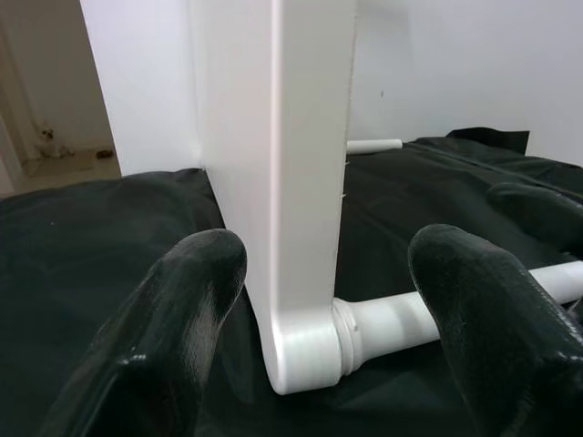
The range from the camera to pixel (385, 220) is 43.6 cm.
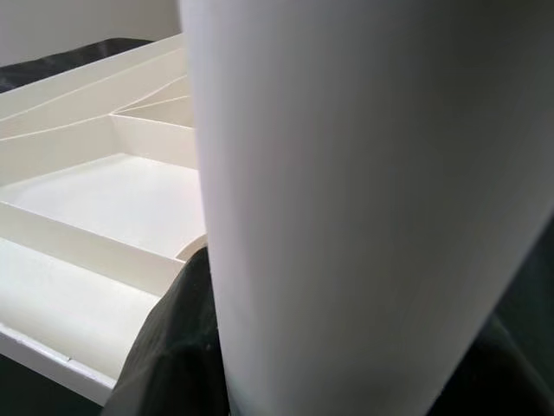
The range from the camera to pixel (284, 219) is 5.4 cm.
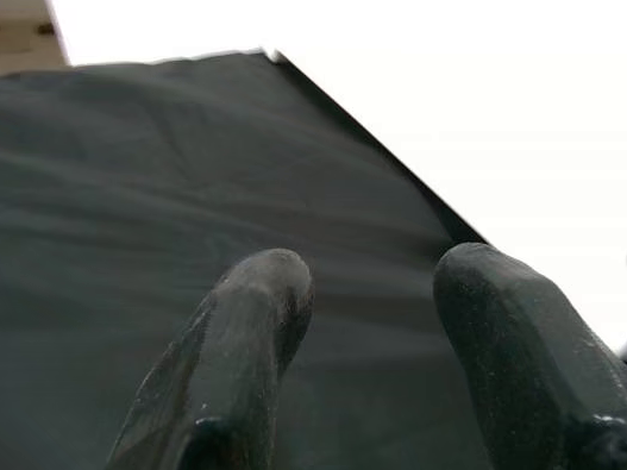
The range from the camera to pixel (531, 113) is 22.8 cm.
